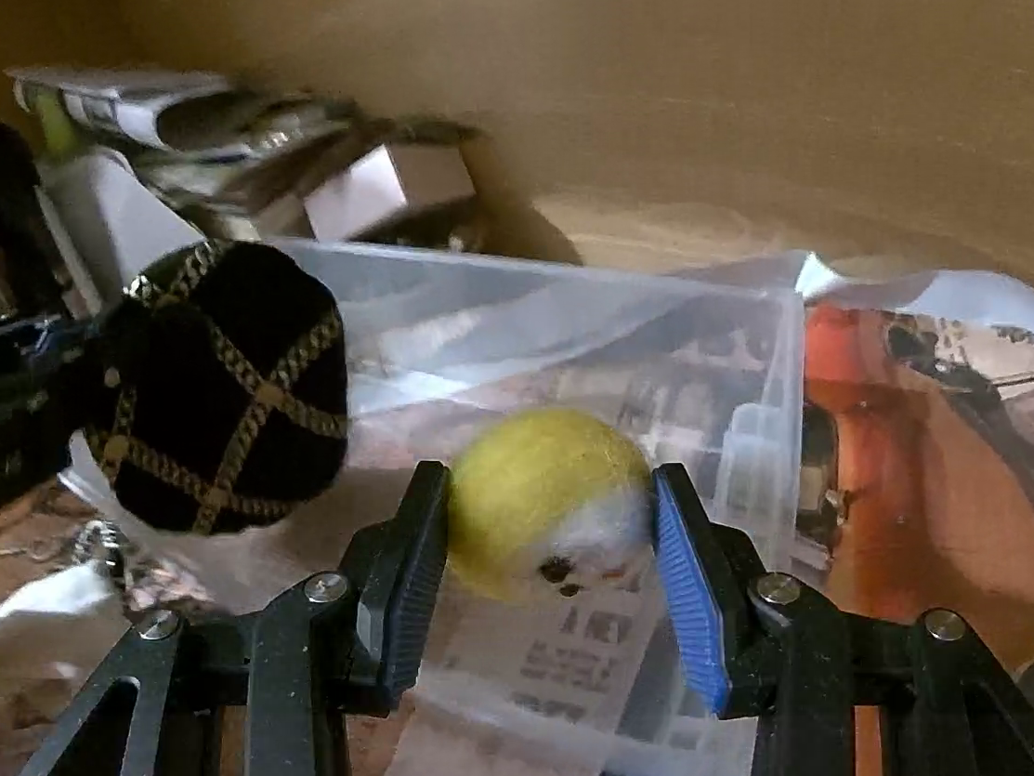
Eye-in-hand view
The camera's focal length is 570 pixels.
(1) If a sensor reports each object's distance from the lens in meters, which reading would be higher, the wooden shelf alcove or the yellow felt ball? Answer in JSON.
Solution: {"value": "the wooden shelf alcove"}
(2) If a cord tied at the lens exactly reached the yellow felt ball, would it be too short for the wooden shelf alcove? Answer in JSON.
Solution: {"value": "yes"}
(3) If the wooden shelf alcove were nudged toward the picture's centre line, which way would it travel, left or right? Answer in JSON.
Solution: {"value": "left"}
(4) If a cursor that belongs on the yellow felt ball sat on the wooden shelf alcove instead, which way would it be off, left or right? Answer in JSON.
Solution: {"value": "right"}
